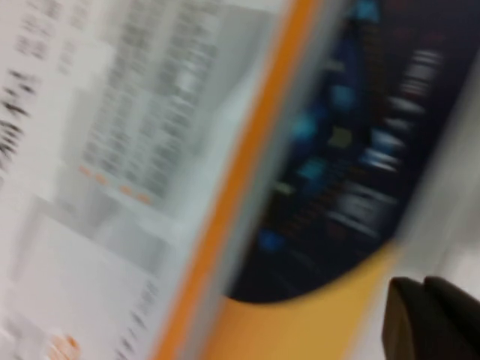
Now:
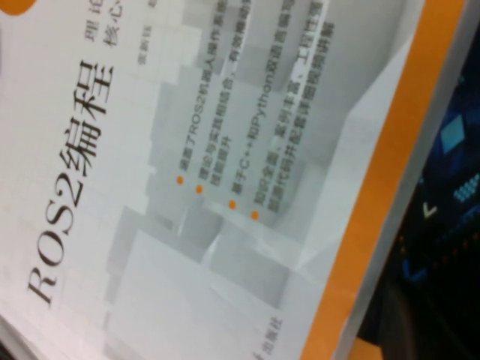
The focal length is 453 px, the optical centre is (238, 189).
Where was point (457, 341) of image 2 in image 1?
on the gripper
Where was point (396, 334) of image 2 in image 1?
on the gripper
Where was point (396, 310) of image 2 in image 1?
on the gripper
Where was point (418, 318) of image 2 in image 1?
on the gripper
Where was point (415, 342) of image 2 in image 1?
on the gripper
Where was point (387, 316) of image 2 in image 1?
on the gripper
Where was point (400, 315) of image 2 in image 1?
on the gripper
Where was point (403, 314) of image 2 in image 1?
on the gripper
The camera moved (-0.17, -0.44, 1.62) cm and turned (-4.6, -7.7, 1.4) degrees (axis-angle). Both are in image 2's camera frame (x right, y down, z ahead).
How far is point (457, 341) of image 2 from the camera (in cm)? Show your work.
In image 1: it moves with the camera, so can't triangulate
Depth ≈ 8.4 cm
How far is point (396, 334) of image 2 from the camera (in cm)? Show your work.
In image 1: it moves with the camera, so can't triangulate
Depth ≈ 10.6 cm
